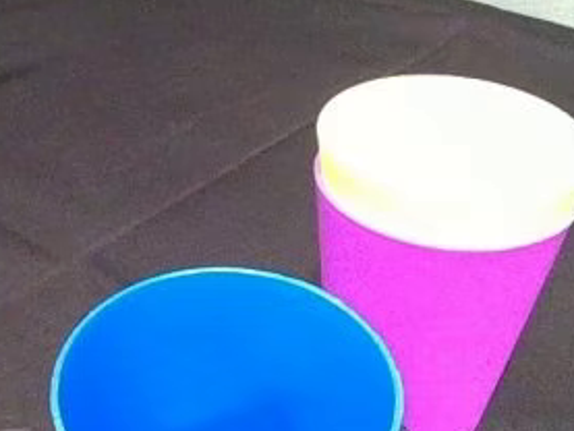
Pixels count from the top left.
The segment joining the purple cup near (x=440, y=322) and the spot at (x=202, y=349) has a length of 5.7 cm.
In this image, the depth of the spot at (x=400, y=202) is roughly 18.5 cm.
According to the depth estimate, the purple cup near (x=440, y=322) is 20.2 cm from the camera.
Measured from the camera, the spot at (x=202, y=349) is 18.5 cm away.
